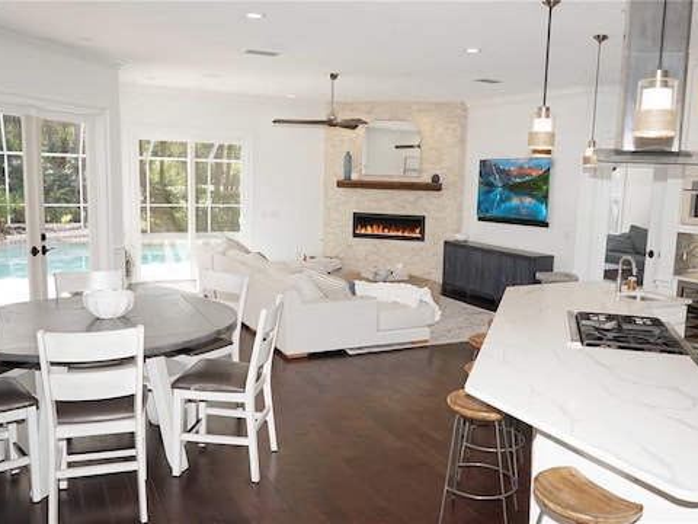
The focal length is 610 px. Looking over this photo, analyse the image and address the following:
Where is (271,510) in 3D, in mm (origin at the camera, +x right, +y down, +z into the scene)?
(-415, 1326, 3278)

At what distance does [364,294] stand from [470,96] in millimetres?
4040

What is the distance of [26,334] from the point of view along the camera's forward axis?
3403mm

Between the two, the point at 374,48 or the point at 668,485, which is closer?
the point at 668,485

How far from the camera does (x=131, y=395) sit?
10.6ft

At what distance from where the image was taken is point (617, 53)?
18.5ft

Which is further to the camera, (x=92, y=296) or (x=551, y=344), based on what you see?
(x=92, y=296)

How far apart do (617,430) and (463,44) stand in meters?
4.22

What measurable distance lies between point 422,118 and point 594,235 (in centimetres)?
357

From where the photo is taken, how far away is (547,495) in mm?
2150

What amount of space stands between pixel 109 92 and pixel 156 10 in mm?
2465

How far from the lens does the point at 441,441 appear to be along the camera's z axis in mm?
4168

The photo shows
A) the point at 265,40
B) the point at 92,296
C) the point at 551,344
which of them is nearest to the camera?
the point at 551,344

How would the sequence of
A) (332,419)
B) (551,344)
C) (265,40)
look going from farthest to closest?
1. (265,40)
2. (332,419)
3. (551,344)

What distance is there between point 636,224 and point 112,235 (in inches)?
258

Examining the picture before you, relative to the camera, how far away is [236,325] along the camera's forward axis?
3997mm

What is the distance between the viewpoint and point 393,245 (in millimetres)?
10405

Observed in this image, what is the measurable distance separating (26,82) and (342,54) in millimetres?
3014

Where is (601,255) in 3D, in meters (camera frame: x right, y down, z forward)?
(3.30, -0.09, 7.89)

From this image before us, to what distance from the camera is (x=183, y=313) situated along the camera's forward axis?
157 inches

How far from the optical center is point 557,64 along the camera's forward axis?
6.29 m

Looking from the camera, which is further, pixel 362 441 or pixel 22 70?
pixel 22 70

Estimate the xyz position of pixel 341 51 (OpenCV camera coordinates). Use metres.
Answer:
(-0.08, -2.06, 6.00)
